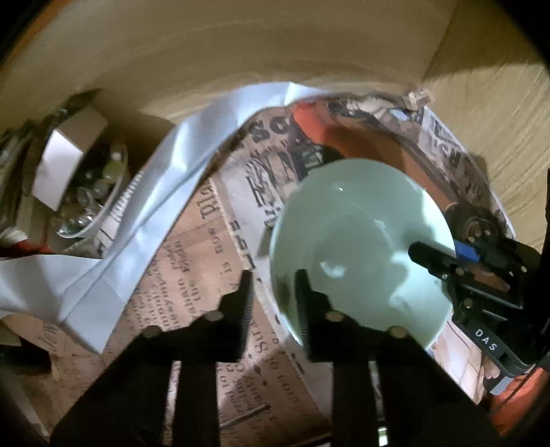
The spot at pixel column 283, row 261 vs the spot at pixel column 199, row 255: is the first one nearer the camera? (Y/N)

Y

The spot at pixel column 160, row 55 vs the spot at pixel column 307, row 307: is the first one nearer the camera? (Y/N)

N

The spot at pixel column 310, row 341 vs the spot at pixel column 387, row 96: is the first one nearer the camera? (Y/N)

Y

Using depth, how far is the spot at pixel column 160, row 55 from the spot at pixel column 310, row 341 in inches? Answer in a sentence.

Between the spot at pixel column 160, row 55 and the spot at pixel column 310, row 341, the distance is 8.8 in.

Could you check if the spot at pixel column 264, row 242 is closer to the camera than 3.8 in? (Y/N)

N

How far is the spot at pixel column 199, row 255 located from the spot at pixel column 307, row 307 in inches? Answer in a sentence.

The straight-line distance between the spot at pixel column 199, row 255 and the spot at pixel column 307, row 307 is 4.0 in.

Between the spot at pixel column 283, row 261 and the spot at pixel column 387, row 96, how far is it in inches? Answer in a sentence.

The spot at pixel column 283, row 261 lies at a distance from the spot at pixel column 387, row 96 of about 11.3 in.

